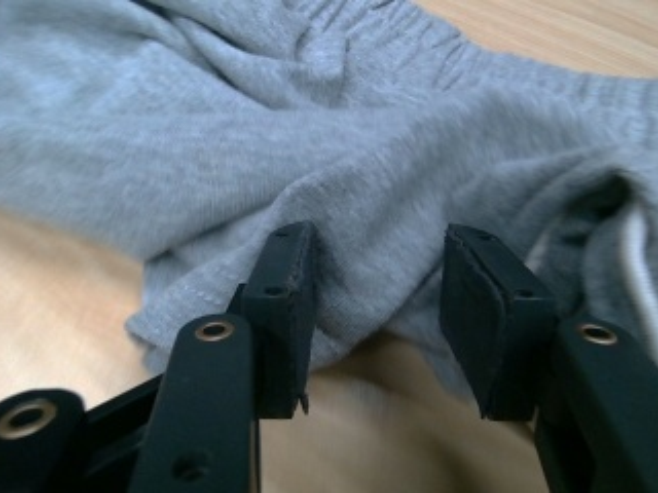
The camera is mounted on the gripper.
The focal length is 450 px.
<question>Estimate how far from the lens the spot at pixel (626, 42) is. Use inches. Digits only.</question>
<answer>7.9</answer>
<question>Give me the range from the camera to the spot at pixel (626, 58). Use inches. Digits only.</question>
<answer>7.7</answer>
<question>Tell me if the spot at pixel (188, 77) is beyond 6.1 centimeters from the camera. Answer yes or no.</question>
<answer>Yes</answer>
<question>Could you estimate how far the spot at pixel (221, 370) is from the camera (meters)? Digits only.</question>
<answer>0.062</answer>
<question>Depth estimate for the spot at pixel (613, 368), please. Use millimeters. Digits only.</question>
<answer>60</answer>
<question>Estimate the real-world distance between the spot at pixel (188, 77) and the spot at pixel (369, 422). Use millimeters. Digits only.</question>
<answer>117</answer>
